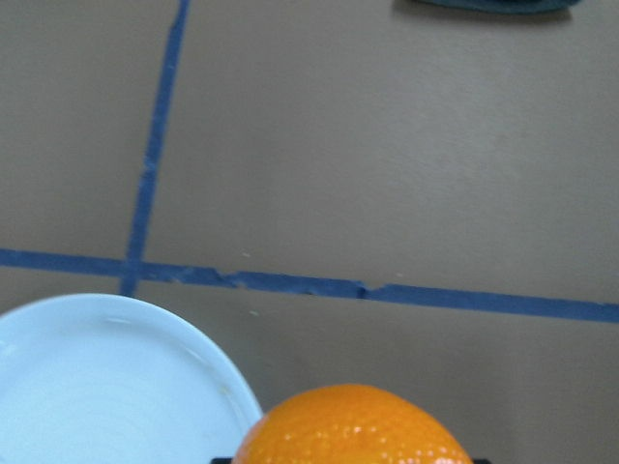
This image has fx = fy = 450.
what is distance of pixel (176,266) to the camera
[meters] 0.248 m
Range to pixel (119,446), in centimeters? 22.1 cm
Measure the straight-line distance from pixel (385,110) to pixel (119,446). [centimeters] 23.2 cm
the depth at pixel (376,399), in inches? 5.7 in
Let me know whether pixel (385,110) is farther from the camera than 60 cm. No
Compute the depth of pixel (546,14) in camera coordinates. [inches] 11.2 in
